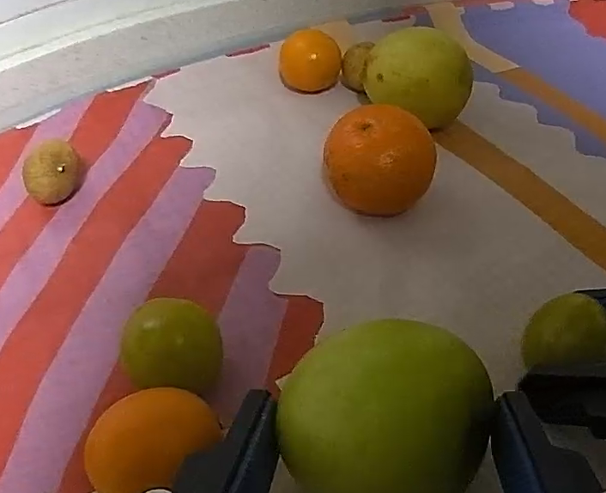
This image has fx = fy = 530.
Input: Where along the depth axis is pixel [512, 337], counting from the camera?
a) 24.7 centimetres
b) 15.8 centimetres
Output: b
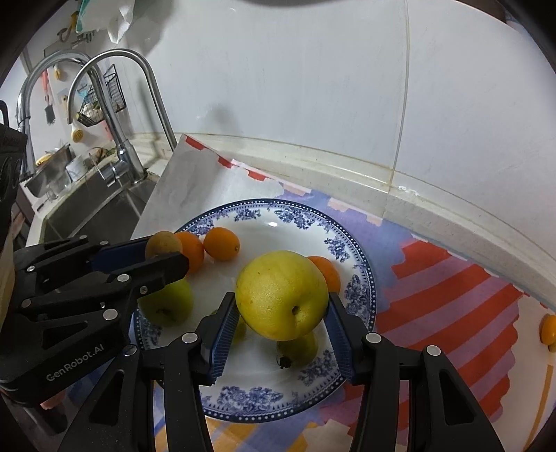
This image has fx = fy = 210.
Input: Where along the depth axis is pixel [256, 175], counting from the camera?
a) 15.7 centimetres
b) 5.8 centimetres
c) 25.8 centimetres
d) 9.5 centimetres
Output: c
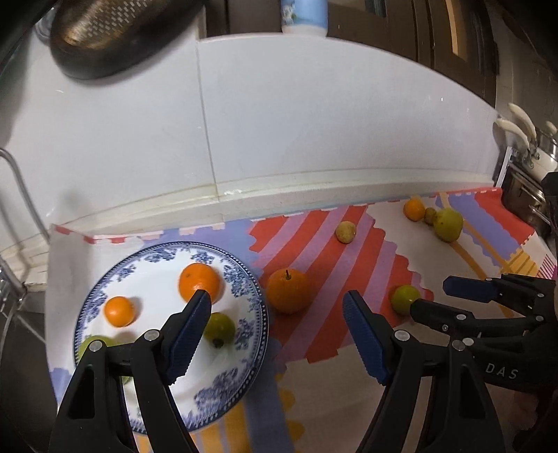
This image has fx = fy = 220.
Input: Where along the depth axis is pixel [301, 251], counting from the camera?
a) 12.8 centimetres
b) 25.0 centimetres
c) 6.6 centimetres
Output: b
